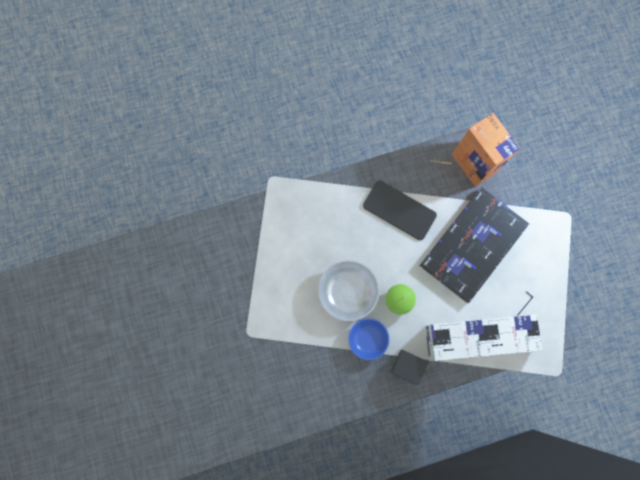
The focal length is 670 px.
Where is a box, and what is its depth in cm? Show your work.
Location: (484, 149)
Endpoints: (468, 129), (499, 169)
Apparent size = sqrt((499 - 468)^2 + (169 - 129)^2) = 51 px
Physical size: about 10.6 cm
Depth = focal length * physical size / apparent size = 670 * 10.6 / 51 = 139.3 cm
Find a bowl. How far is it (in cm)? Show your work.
Location: (348, 290)
Endpoints: (318, 290), (378, 290)
Apparent size = 378 - 318 = 60 px
Physical size: about 12.8 cm
Depth = focal length * physical size / apparent size = 670 * 12.8 / 60 = 142.9 cm
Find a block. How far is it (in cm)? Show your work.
Location: (409, 367)
Endpoints: (395, 360), (423, 373)
Apparent size = sqrt((423 - 395)^2 + (373 - 360)^2) = 31 px
Physical size: about 6.3 cm
Depth = focal length * physical size / apparent size = 670 * 6.3 / 31 = 136.2 cm
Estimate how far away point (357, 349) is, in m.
1.406
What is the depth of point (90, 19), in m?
2.203
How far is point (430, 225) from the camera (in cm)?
145.6
